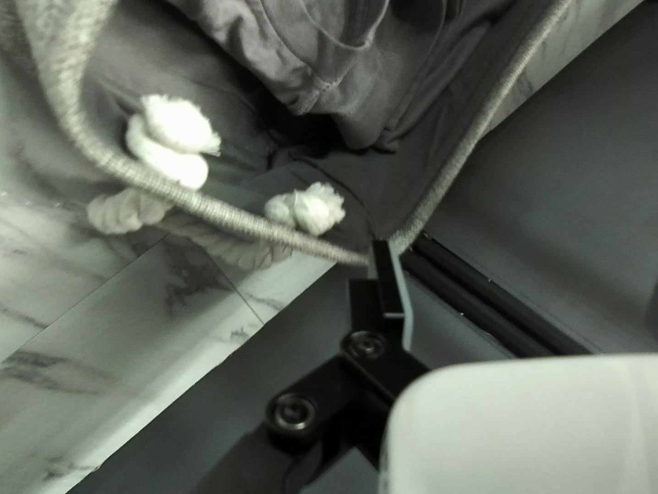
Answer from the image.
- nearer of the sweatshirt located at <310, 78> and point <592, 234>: the sweatshirt located at <310, 78>
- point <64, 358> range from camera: 31.8 cm
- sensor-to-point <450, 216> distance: 49.6 cm
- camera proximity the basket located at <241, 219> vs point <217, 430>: the basket located at <241, 219>
